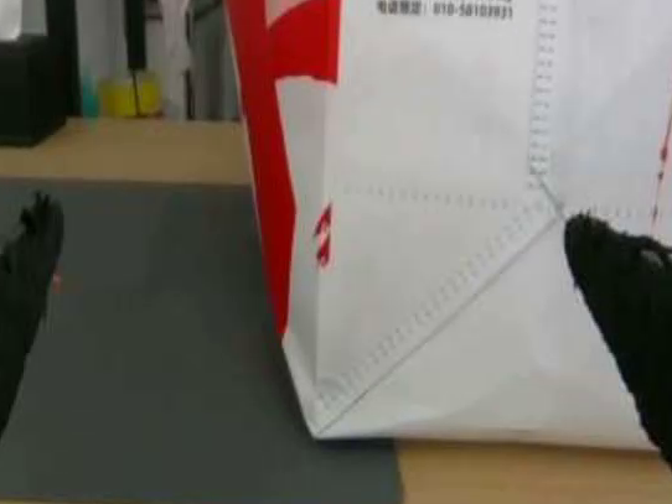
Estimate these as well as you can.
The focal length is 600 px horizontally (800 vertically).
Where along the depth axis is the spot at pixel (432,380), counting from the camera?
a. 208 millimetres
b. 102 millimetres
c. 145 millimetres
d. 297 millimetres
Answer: d
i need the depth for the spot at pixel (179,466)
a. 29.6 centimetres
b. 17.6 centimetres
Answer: a
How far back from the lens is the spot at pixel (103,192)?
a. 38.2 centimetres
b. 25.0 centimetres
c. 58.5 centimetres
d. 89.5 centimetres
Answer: c
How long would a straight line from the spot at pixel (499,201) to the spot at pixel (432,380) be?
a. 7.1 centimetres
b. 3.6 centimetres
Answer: a
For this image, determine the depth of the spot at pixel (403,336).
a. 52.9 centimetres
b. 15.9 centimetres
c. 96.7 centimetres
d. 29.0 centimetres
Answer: d
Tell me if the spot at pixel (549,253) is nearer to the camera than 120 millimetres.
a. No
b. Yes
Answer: a
